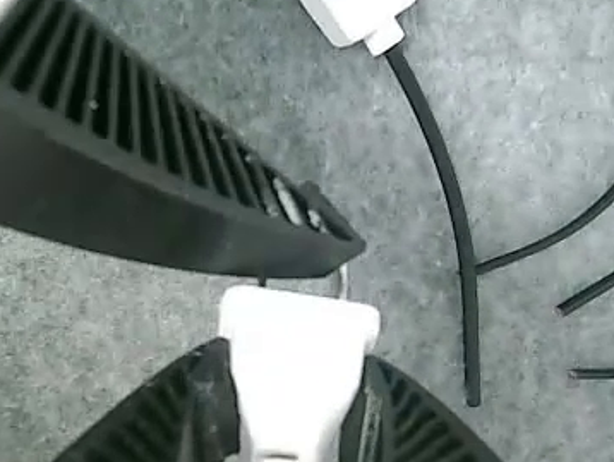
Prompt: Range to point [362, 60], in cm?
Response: approx. 25.3 cm

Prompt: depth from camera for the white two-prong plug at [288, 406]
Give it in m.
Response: approx. 0.121 m

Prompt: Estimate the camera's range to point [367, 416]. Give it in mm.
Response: approx. 116 mm

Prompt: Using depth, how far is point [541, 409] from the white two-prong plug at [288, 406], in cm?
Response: approx. 19.2 cm

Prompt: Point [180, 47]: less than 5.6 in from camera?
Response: no

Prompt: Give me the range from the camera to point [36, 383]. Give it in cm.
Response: approx. 23.9 cm

